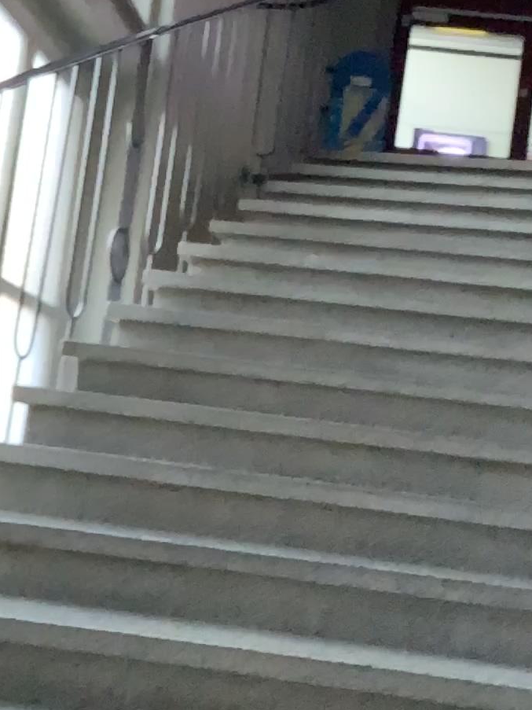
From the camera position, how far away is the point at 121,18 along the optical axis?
15.0 ft

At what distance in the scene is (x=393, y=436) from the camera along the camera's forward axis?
3332 mm

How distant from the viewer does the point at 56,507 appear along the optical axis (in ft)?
9.85

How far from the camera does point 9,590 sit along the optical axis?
2.64 meters

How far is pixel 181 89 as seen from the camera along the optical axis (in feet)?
15.8

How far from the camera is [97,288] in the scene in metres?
4.04

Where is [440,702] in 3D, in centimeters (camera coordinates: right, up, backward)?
(32, -63, -226)

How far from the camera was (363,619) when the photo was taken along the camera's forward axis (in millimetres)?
2552

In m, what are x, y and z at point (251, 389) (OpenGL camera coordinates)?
(-0.04, -0.10, -3.57)

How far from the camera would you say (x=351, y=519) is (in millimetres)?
2924

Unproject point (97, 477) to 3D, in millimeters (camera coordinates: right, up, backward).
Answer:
(-402, -297, -3069)

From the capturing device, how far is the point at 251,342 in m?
3.89
